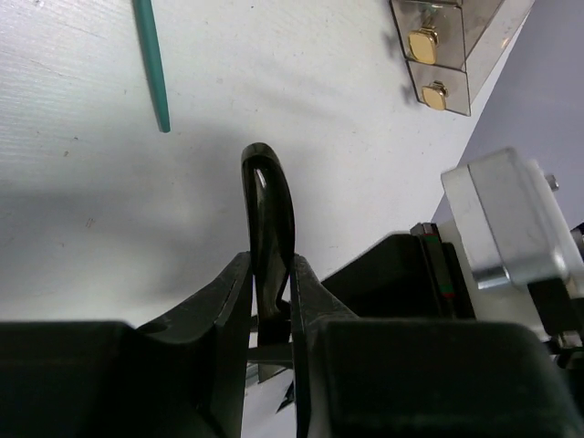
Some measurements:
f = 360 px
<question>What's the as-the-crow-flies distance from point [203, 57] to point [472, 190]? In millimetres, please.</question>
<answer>Best guess: 177 mm.</answer>
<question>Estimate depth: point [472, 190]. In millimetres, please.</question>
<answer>About 116 mm.</answer>
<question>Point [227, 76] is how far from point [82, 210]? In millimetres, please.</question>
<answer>They're about 124 mm apart.</answer>
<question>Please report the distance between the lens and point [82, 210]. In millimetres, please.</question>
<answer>208 mm from the camera.</answer>
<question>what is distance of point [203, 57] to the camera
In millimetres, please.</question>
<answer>Roughly 220 mm from the viewpoint.</answer>
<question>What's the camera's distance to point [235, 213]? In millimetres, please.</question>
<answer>Maybe 304 mm.</answer>
